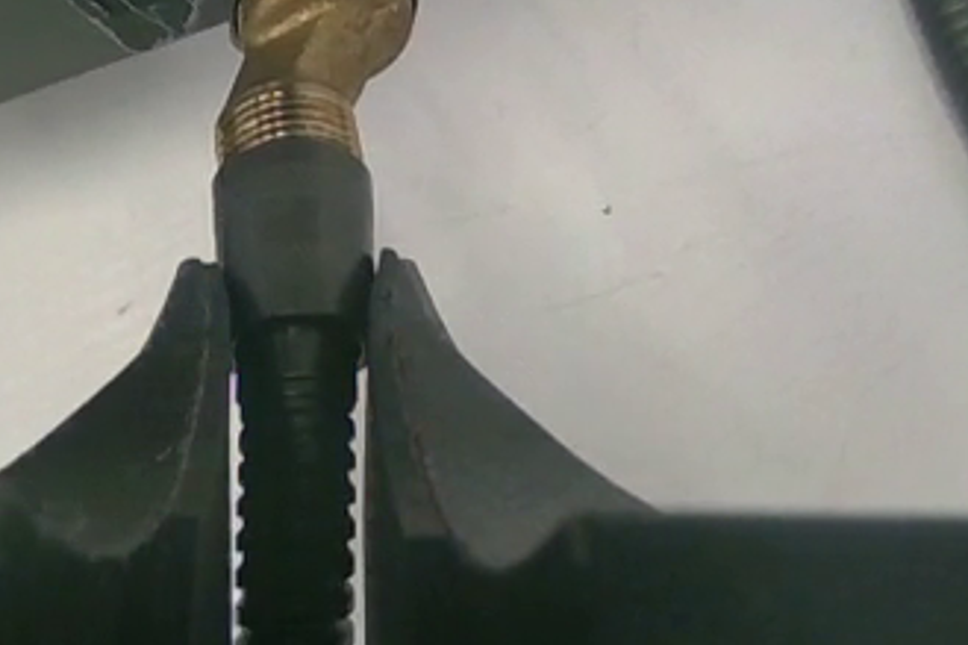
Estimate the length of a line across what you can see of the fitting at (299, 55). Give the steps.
Actual span ≈ 2.0 cm
Edges: (239, 45), (384, 69)
Span in the image = √((384 − 239)² + (69 − 45)²) = 147 px
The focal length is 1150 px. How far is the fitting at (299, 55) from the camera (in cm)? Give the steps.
Distance = focal length × actual span ÷ span in the image = 1150 × 2.0 ÷ 147 = 15.6 cm
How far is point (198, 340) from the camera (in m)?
0.113
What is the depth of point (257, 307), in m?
0.134
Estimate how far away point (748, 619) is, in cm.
3.2
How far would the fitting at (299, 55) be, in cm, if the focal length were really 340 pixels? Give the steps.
Distance = focal length × actual span ÷ span in the image = 340 × 2.0 ÷ 147 = 4.6 cm
